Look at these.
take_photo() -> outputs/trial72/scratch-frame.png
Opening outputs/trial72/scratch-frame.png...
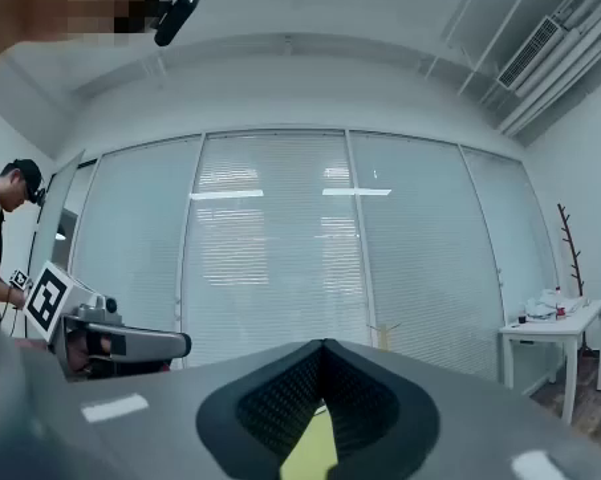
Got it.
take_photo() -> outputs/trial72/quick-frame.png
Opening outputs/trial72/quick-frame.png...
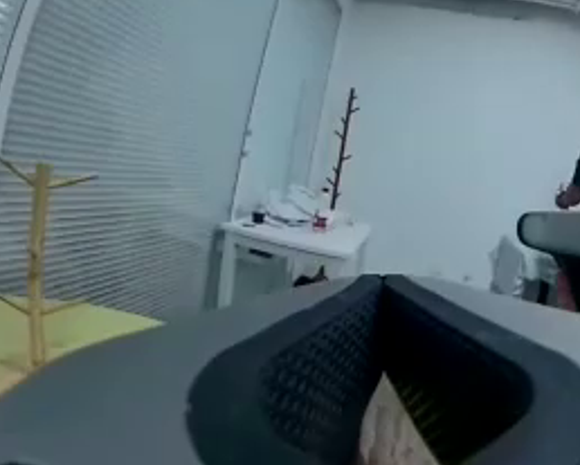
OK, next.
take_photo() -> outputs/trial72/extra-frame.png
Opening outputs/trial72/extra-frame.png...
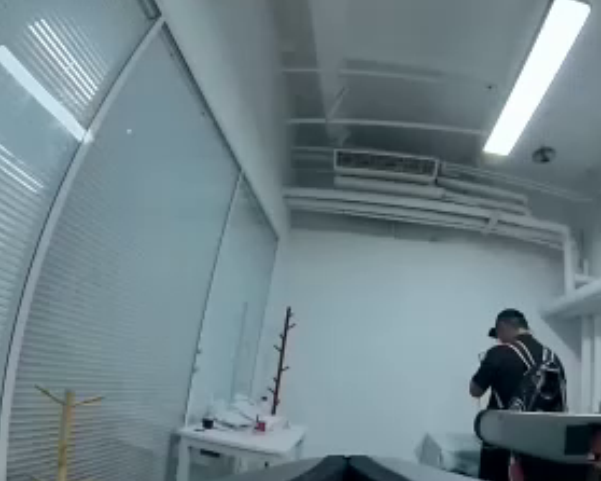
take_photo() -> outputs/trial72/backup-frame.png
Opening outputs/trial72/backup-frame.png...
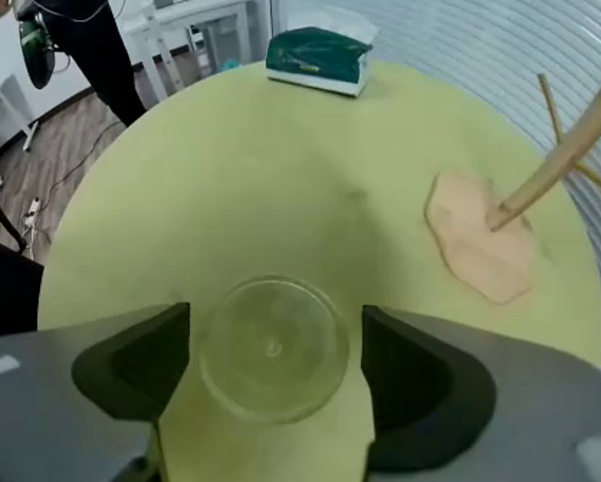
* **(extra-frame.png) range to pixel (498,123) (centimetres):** 185.2
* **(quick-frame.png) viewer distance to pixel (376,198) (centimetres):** 253.4
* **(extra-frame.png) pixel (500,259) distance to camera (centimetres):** 291.0
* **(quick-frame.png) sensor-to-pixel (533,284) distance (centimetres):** 198.9
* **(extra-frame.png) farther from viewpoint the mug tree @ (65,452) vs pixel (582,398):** pixel (582,398)
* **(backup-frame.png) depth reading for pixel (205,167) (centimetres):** 22.0
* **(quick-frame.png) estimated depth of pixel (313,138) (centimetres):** 240.7
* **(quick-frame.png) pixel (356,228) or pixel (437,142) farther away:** pixel (437,142)
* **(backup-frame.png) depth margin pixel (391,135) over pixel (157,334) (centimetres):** 19.8
